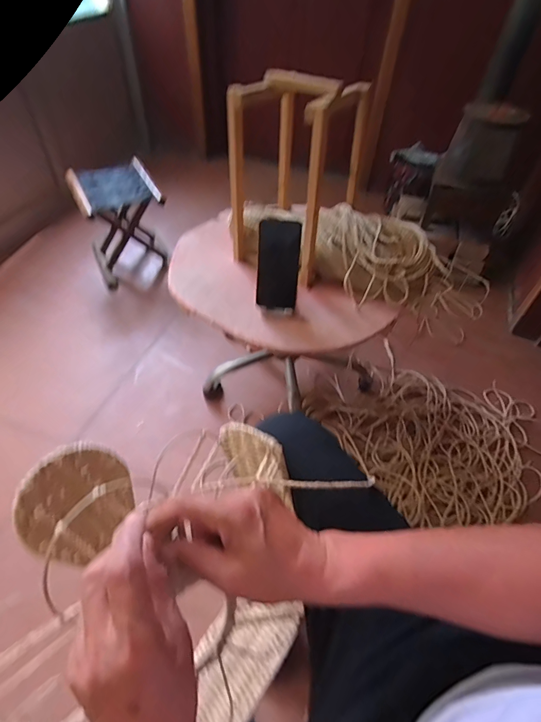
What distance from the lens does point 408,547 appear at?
34.5cm

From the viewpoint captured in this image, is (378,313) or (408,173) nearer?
(378,313)

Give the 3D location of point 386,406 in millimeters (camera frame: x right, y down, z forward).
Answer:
(325, 128, 1097)

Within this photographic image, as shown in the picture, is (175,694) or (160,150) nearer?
(175,694)

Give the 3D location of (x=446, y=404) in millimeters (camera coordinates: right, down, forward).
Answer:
(500, 122, 1108)

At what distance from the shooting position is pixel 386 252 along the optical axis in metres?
0.760

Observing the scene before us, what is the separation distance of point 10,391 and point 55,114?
131.5cm

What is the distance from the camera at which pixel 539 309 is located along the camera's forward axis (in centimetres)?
125.6

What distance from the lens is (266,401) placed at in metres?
1.079

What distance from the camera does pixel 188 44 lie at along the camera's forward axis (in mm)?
1668

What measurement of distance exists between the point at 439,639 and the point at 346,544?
14.0 centimetres

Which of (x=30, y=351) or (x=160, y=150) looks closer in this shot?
(x=30, y=351)

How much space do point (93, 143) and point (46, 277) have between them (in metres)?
0.849

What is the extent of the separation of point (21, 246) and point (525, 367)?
6.216ft

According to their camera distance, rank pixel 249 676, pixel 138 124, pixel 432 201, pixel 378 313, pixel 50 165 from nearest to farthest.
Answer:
pixel 249 676, pixel 378 313, pixel 432 201, pixel 50 165, pixel 138 124

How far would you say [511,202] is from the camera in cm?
161.1

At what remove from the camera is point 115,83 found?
1.762m

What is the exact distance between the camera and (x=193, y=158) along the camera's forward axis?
2.053 meters

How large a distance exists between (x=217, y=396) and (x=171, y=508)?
809 millimetres

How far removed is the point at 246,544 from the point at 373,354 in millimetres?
975

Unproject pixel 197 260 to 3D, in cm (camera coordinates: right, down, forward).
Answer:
(-16.6, -22.8, 88.4)

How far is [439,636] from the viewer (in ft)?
1.236

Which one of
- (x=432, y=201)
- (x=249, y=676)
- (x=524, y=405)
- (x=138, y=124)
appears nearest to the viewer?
(x=249, y=676)
